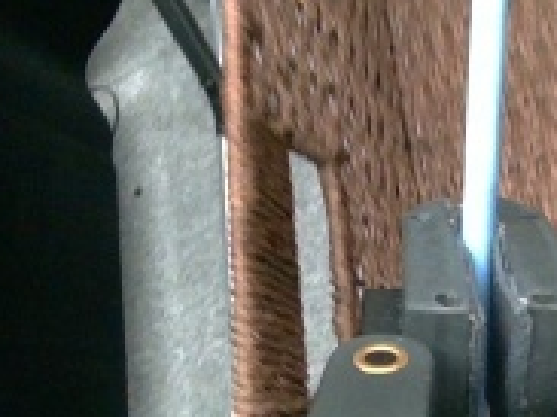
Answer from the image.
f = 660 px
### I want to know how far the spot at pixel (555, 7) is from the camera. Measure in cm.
26.2 cm

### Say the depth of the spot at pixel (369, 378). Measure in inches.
2.7 in

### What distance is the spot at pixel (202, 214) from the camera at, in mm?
1255 mm

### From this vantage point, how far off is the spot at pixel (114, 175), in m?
1.350 m

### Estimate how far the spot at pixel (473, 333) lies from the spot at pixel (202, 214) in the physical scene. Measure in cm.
119.0 cm

